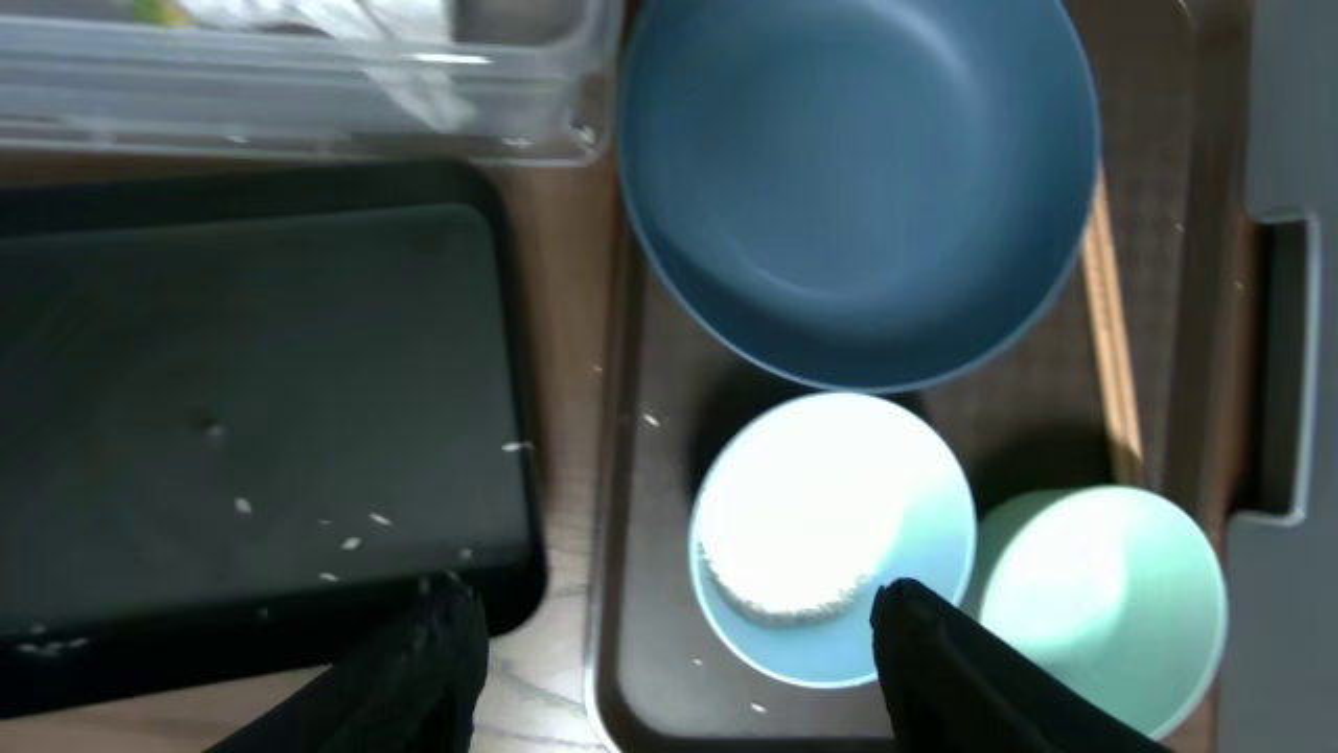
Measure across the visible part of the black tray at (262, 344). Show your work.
True size ~ 20.1 cm
Opposite edges: (239, 176), (274, 671)
Size in the image = sqrt((274 - 239)**2 + (671 - 176)**2) = 496 px
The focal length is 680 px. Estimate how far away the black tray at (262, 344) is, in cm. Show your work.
Depth = focal length * true size / size in the image = 680 * 20.1 / 496 = 27.6 cm
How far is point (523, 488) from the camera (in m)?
0.301
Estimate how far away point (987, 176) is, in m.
0.310
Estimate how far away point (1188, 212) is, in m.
0.338
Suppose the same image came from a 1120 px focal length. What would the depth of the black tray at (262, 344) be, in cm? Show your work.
Depth = focal length * true size / size in the image = 1120 * 20.1 / 496 = 45.4 cm
